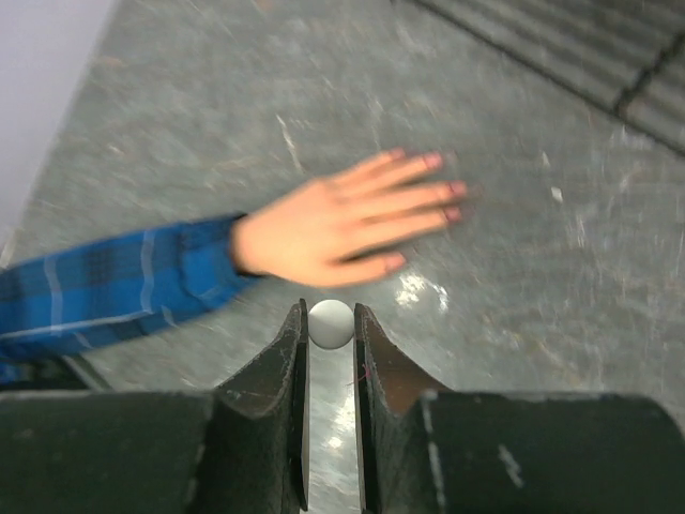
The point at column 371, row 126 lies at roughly 35.8 centimeters from the camera.
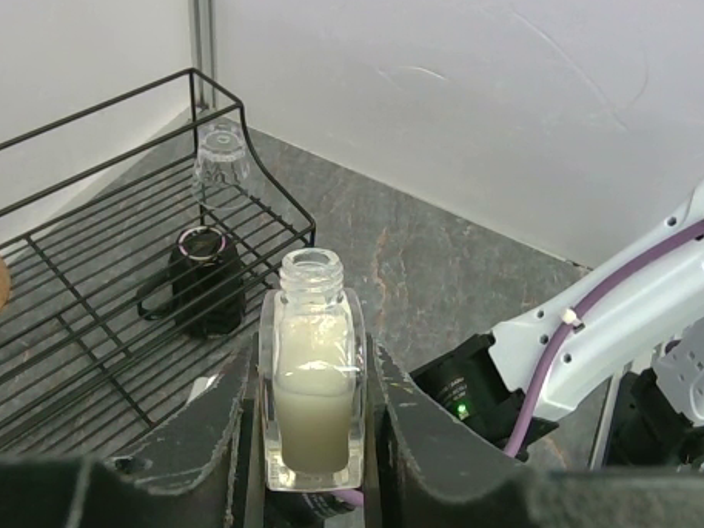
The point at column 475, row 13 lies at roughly 75.0 centimeters from the camera.
